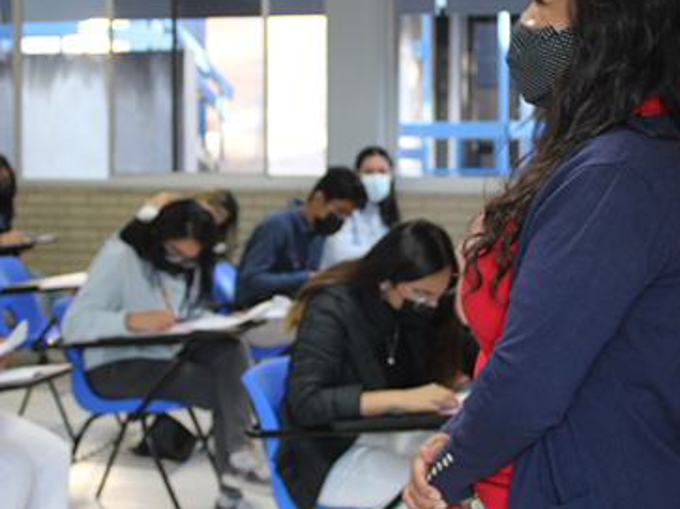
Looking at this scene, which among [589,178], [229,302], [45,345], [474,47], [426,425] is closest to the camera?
[589,178]

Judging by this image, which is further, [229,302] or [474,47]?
[474,47]

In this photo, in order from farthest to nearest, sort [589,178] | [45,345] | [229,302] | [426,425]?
[229,302]
[45,345]
[426,425]
[589,178]

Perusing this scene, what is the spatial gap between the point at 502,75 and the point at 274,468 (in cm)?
578

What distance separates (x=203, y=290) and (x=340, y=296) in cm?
141

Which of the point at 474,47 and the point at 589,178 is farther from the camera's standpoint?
the point at 474,47

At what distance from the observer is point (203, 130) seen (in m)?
8.63

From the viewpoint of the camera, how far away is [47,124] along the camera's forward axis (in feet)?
29.1

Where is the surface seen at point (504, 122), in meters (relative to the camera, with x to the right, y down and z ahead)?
(1.19, -0.95, 8.30)

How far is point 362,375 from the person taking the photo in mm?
3021

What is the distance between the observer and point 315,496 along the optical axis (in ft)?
9.33

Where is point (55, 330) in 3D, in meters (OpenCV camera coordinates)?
(-1.31, 0.35, 5.32)

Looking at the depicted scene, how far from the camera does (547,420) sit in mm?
1215

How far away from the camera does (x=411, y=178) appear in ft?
27.0

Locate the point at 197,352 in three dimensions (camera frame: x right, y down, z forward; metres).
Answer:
(-0.52, 0.35, 4.19)

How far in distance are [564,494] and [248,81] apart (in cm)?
749

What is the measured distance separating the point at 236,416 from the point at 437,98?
4671 millimetres

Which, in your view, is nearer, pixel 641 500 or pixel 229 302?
pixel 641 500

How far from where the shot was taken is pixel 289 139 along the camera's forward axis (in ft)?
27.6

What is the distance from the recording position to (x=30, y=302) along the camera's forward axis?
525 centimetres

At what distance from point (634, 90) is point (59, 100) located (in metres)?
8.05

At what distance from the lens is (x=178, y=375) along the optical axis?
404cm

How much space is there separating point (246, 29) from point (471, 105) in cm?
175
